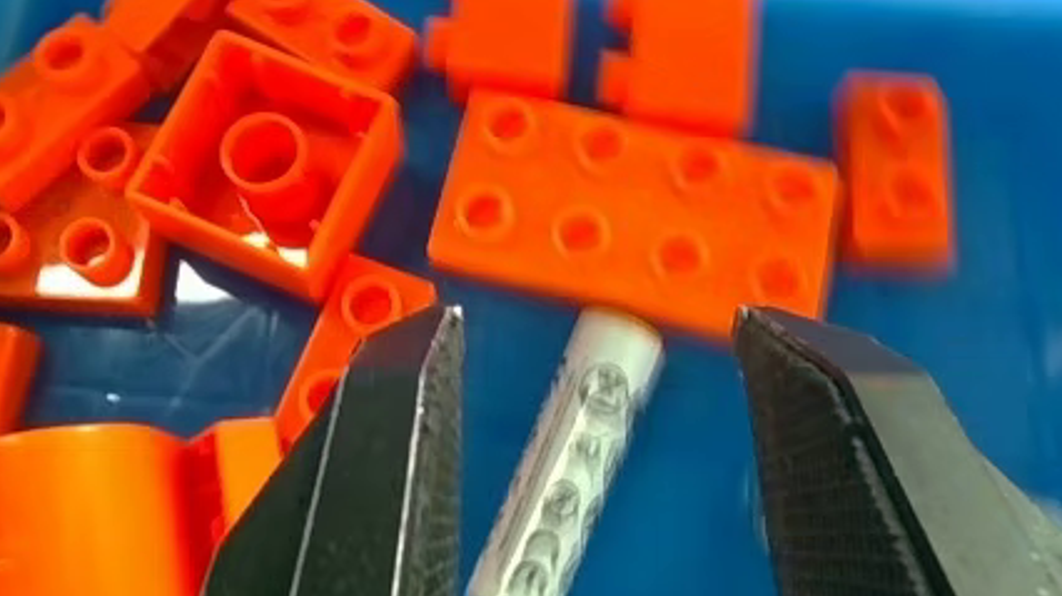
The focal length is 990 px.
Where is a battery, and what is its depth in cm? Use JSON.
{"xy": [604, 380], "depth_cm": 15.1}
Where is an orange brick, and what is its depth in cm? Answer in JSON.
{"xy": [577, 205], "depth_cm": 15.5}
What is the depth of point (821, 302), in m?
0.150
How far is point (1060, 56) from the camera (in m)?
0.174
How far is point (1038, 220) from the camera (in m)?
0.164
